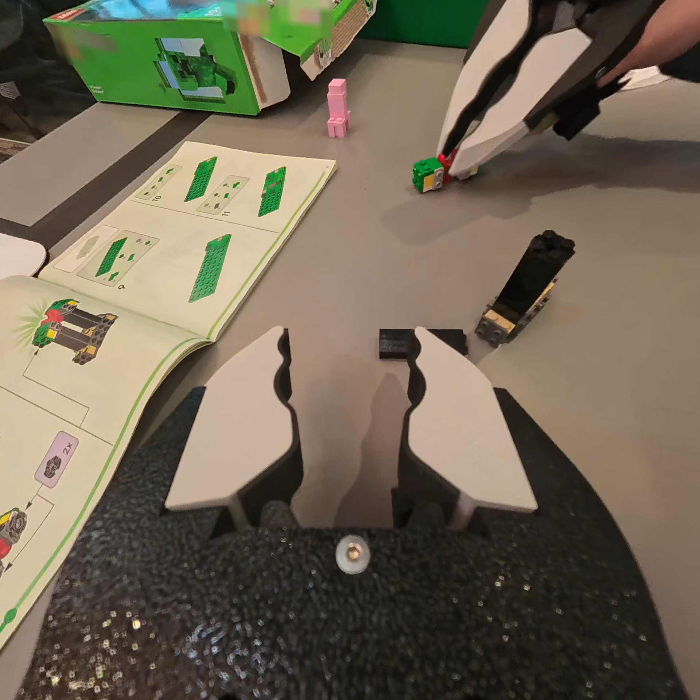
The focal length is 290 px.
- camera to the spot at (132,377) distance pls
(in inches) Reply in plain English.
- In camera coordinates, the spot at (132,377) has a depth of 6.4 inches.
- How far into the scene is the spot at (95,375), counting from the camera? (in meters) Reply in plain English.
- The spot at (95,375) appears at a camera distance of 0.168 meters.
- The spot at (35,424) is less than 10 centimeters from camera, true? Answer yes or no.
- No.
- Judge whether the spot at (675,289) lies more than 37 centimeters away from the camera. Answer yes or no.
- No.
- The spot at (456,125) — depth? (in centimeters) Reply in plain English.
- The distance between the lens and the spot at (456,125) is 21.5 centimeters.
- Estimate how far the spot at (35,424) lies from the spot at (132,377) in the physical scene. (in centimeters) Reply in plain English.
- Straight-line distance, the spot at (132,377) to the spot at (35,424): 6.4 centimeters.
